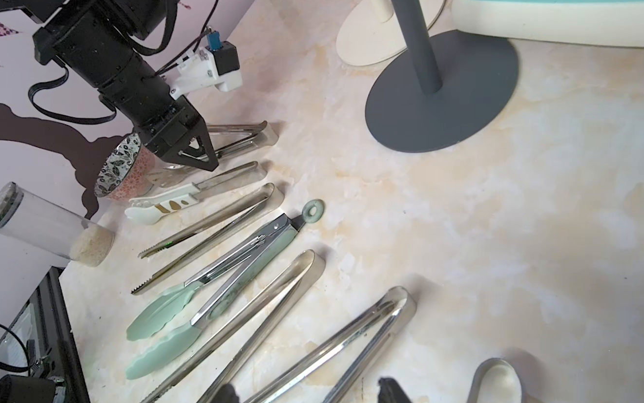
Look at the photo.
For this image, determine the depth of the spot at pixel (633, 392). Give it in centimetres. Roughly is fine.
17 centimetres.
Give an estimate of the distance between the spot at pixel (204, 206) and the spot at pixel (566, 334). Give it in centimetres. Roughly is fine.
40 centimetres.
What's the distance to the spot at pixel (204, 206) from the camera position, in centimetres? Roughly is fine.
44 centimetres.
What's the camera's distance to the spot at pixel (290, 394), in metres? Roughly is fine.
0.26 metres.
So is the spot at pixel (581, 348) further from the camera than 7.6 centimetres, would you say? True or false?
True.
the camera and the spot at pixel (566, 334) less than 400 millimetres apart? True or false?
True.
